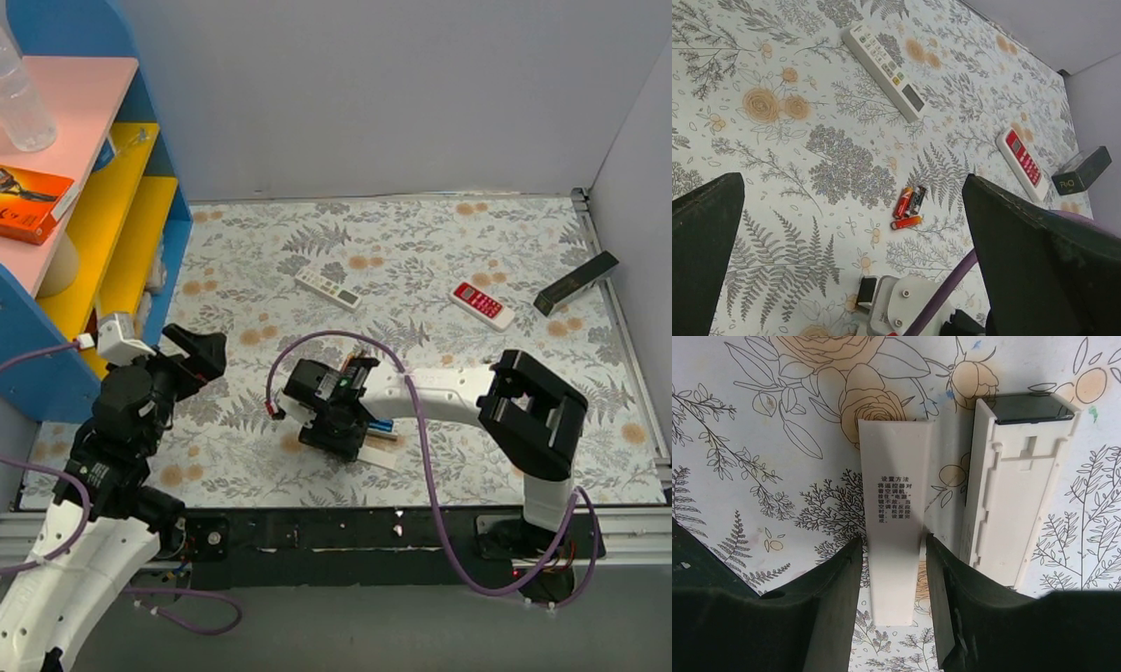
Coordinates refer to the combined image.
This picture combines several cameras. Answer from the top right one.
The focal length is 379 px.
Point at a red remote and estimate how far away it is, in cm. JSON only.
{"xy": [1022, 158], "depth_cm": 64.0}
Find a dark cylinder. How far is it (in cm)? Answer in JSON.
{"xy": [919, 199], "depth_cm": 46.9}
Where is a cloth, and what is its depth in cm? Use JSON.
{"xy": [853, 193], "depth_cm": 42.2}
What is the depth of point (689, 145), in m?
0.33
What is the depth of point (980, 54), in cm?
70.4
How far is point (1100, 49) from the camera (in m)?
0.87
